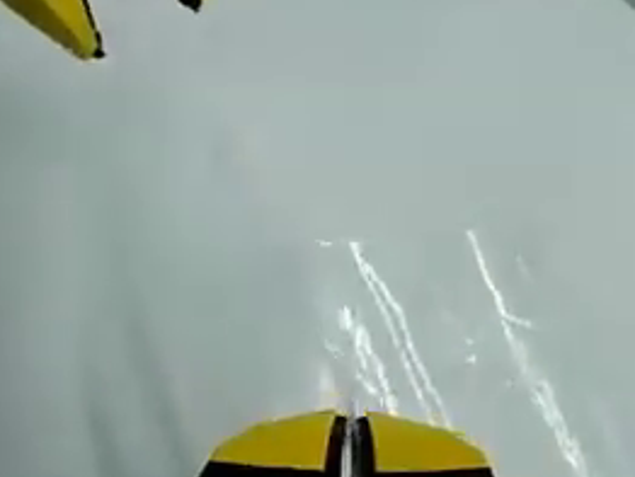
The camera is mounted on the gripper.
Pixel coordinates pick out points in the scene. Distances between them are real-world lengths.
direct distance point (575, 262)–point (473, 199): 3.0 in
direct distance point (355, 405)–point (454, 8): 17.1 in
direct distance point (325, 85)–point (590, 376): 9.3 in
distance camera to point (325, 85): 12.7 in
